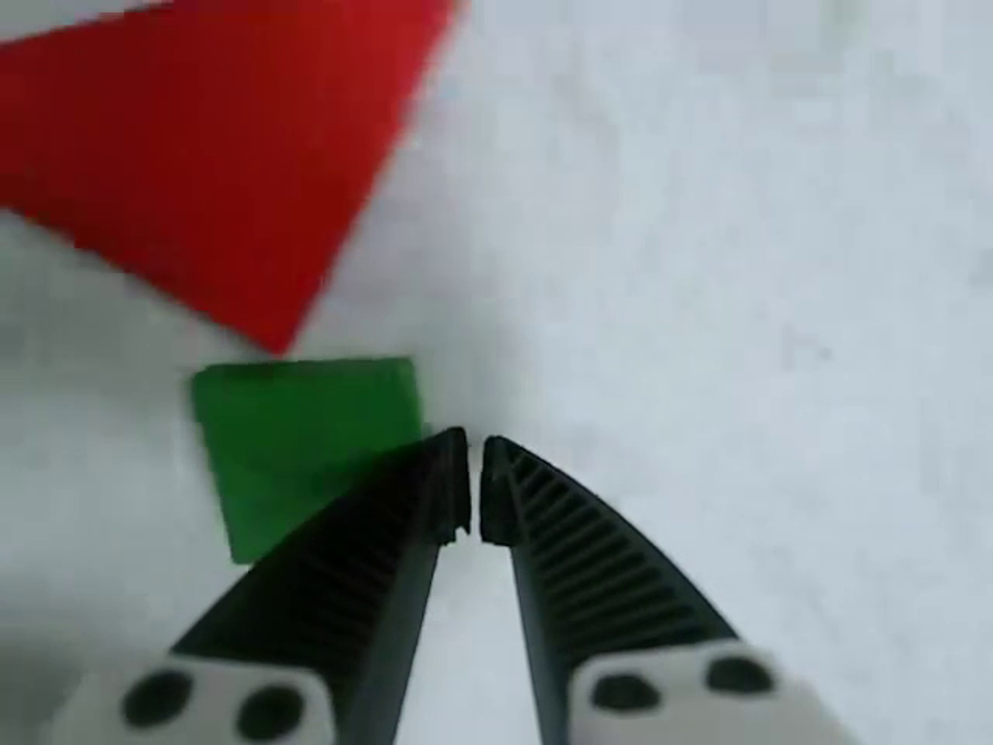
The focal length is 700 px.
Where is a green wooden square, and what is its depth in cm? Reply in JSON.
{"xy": [303, 443], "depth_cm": 11.6}
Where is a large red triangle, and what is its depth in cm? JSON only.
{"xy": [219, 148], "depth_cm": 10.2}
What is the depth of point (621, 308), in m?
0.117
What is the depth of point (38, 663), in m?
0.140
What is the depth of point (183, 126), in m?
0.100
